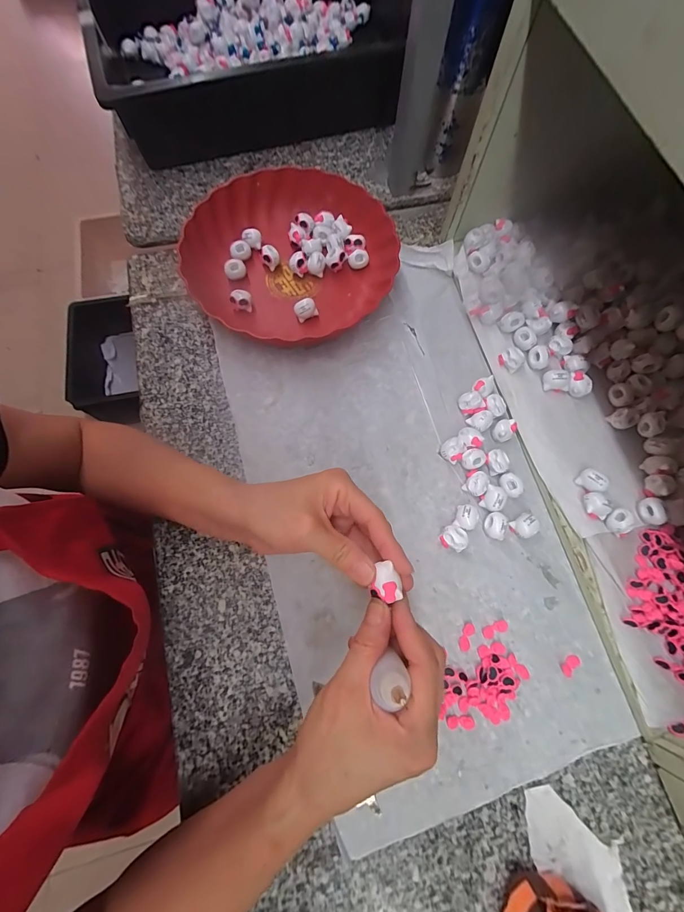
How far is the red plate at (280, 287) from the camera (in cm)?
42.3
